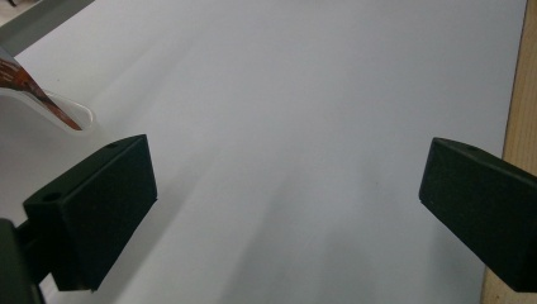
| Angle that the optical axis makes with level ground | 52° |
